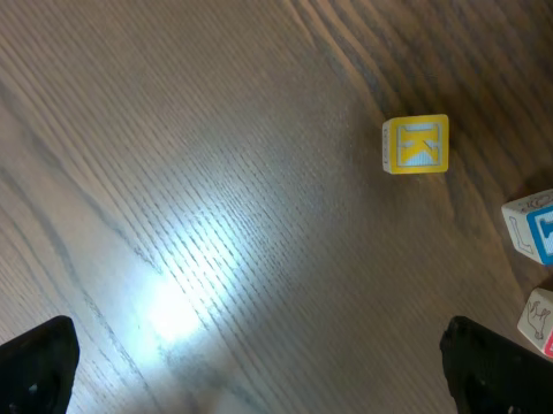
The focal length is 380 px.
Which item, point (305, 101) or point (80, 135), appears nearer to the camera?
point (305, 101)

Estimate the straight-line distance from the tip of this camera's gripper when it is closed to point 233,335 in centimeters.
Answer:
18.6

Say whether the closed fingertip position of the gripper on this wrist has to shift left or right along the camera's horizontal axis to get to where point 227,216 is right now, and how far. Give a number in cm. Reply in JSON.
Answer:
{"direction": "left", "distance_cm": 2.8}

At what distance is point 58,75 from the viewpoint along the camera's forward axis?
25.9 cm

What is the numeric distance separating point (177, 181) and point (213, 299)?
0.09 metres

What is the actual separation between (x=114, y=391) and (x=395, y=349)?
0.22m

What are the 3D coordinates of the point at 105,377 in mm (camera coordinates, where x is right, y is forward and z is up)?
(-139, 293, -138)

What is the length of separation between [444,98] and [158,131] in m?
0.18

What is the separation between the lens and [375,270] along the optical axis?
0.25 meters

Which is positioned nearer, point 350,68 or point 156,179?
point 350,68

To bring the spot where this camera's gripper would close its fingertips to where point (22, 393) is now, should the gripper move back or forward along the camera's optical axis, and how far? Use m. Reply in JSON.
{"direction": "back", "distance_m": 0.022}

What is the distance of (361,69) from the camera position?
0.754 ft

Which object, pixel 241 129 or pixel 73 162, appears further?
pixel 73 162

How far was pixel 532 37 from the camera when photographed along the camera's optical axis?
21.5cm

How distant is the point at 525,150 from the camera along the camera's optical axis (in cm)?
22.4

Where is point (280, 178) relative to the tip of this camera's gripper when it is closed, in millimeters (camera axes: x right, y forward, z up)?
(8, 153, 52)

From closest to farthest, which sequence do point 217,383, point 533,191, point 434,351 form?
point 533,191 < point 434,351 < point 217,383

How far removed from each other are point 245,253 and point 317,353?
0.282ft

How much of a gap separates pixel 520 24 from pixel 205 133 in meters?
0.19

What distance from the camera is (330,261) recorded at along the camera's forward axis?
251 mm

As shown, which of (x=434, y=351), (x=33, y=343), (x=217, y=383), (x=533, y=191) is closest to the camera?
(x=33, y=343)

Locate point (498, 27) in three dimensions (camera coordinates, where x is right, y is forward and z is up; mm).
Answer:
(125, 216, 102)

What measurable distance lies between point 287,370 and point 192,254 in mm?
107

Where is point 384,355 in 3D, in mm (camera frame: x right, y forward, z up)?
(72, 255, -101)

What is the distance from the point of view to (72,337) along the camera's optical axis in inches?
3.62

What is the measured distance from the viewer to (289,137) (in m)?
0.24

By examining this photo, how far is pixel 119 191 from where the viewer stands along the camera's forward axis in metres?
0.27
